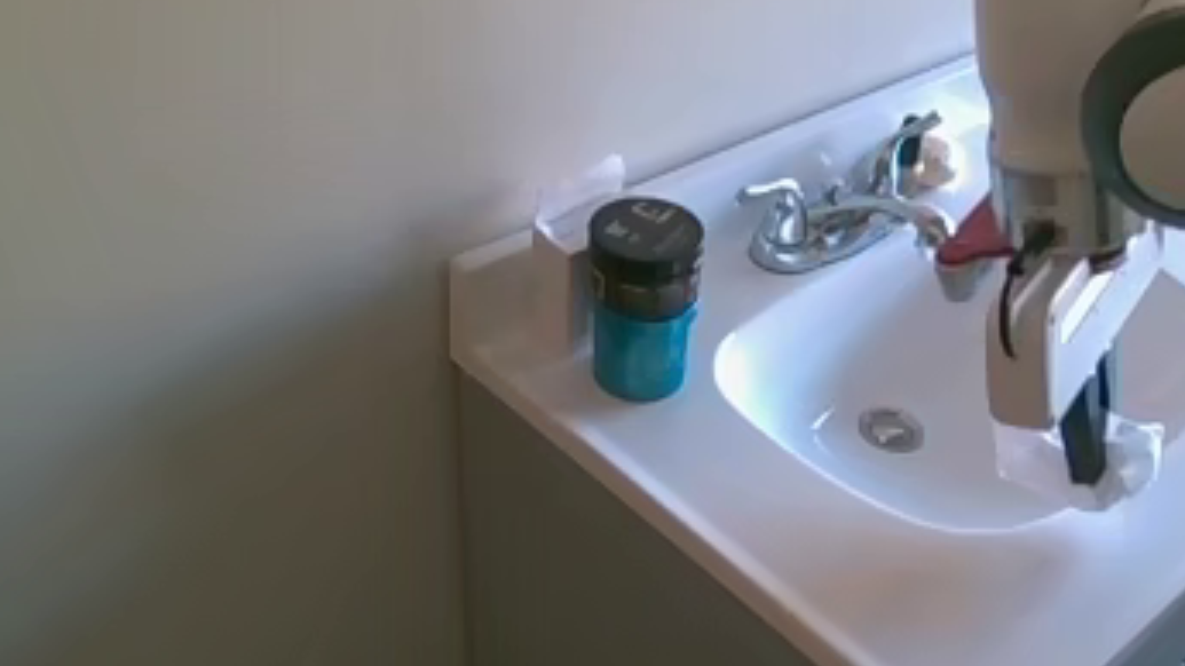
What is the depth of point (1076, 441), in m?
0.810
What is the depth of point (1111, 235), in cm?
70.5
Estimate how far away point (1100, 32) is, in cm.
64.8
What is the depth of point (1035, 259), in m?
0.694
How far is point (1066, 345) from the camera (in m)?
0.714
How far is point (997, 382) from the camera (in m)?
0.706
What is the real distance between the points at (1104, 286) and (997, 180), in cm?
9.2
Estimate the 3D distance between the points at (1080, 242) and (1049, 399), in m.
0.084
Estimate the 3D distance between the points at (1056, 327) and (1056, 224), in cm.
5.4
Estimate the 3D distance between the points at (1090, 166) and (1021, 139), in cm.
3.8
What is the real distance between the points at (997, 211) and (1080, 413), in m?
0.138
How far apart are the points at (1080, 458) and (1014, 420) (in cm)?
12.3
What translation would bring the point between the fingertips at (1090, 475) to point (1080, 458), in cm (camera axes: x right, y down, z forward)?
-1.0, -1.1, -1.7
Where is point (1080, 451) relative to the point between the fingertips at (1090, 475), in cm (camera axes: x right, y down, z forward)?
-1.1, -1.5, -2.2
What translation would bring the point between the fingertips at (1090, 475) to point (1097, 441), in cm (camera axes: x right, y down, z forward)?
-0.4, -2.1, -3.5
